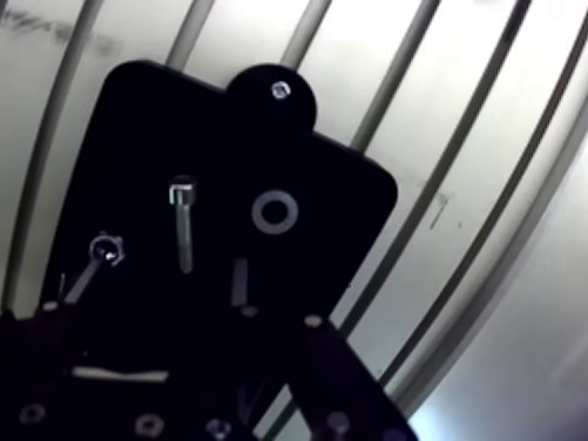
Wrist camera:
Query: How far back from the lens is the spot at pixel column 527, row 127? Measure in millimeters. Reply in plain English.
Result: Maybe 236 mm.
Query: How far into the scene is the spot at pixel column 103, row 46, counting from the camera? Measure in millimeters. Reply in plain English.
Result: Somewhere near 189 mm.
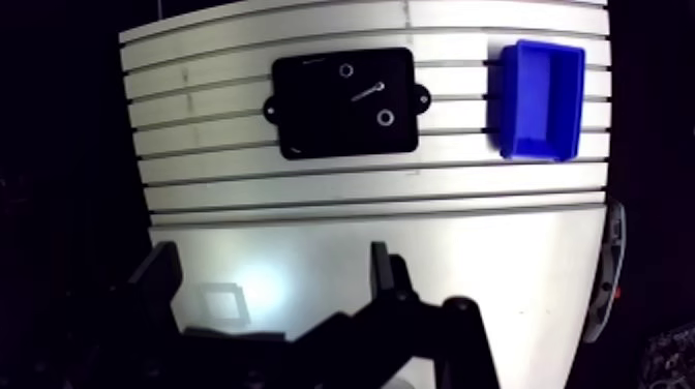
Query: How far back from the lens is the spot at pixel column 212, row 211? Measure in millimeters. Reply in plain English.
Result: Maybe 641 mm.
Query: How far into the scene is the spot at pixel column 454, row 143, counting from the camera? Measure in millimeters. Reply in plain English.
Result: Somewhere near 566 mm.
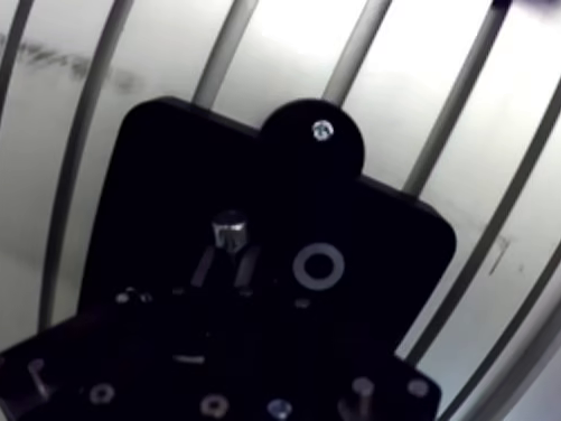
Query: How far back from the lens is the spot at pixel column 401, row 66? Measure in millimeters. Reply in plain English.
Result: Maybe 169 mm.
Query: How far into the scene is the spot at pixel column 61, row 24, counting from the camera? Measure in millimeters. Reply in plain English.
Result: Somewhere near 161 mm.
